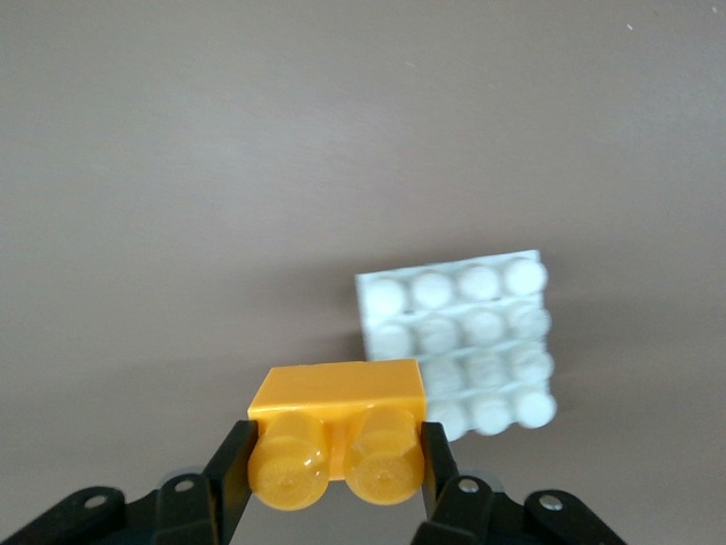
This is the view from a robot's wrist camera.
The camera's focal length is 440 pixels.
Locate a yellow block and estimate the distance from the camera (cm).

(337, 432), 15 centimeters

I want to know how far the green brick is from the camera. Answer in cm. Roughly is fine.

Not in this picture.

